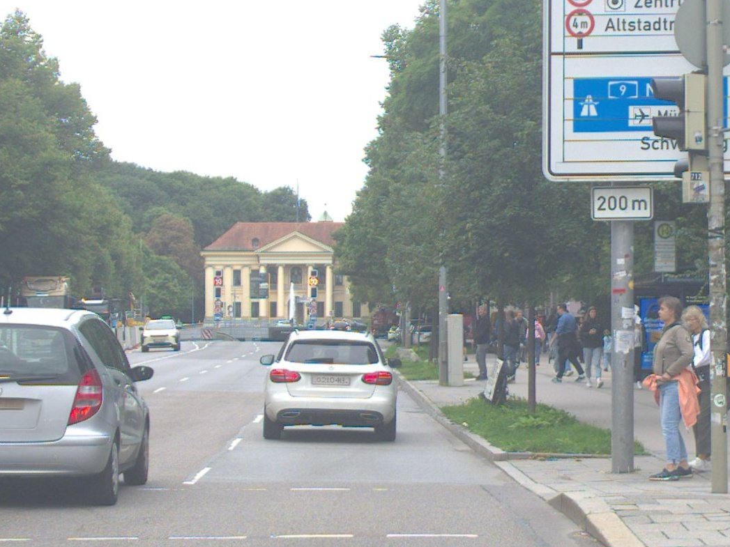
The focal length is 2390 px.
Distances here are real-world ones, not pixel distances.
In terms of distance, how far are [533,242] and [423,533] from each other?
18386mm

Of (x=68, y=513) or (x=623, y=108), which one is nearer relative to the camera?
(x=68, y=513)

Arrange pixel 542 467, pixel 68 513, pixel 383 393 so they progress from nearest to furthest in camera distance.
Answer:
pixel 68 513, pixel 542 467, pixel 383 393

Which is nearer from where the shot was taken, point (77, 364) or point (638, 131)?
point (77, 364)

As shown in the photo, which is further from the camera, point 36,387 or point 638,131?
point 638,131

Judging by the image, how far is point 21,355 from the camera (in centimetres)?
1804

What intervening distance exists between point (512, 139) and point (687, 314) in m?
12.1

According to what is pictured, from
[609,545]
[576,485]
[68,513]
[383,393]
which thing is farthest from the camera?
[383,393]

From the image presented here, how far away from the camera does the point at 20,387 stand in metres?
17.9

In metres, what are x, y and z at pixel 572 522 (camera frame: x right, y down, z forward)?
(1.49, 1.78, 17.12)

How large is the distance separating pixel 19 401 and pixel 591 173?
7614 mm

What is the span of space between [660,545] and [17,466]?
17.9ft

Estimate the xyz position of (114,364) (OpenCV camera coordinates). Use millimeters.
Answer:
(-1897, 681, 18113)

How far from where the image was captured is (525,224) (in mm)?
34477

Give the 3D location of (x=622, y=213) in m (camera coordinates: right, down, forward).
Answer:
(2.54, -0.59, 23.55)

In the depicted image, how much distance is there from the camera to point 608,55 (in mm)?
23408

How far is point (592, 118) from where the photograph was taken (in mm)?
23428

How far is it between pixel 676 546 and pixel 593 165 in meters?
9.13

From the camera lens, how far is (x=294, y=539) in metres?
15.7

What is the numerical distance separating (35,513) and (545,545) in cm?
449

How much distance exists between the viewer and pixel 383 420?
3093 centimetres

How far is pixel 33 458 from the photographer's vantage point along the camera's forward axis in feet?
58.7

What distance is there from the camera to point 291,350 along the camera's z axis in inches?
1203
